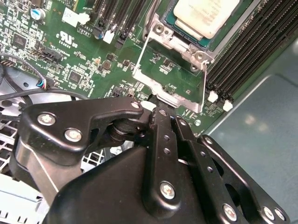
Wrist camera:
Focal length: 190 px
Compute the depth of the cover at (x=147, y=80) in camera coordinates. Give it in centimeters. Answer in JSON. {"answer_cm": 19}
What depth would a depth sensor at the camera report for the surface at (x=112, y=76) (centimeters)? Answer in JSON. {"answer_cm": 19}
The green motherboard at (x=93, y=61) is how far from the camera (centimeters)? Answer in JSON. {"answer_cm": 18}
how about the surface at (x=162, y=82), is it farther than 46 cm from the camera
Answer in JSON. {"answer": false}
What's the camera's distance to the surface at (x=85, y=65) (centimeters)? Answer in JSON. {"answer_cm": 19}
